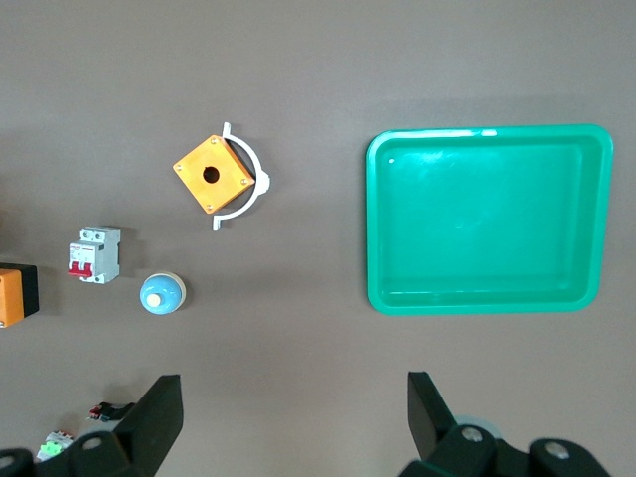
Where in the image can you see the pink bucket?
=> pink bucket not found
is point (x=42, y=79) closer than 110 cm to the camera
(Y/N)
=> Y
